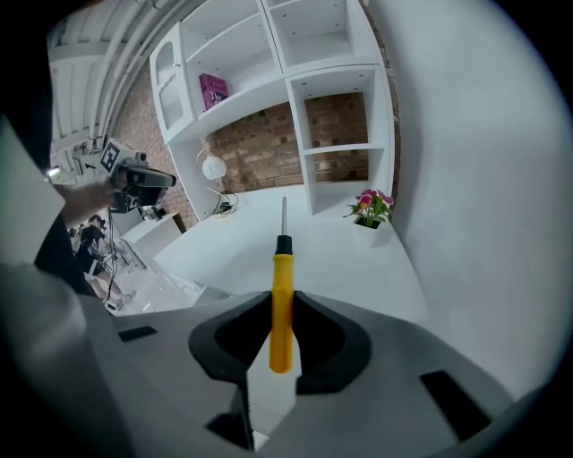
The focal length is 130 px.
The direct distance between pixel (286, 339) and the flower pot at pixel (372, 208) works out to 33.6 centimetres.
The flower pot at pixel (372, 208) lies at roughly 31.0 centimetres from the camera.
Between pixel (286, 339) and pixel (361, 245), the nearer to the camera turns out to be pixel (286, 339).
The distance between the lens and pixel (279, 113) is 60.8 centimetres.
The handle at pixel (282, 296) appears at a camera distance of 10.7 centimetres.
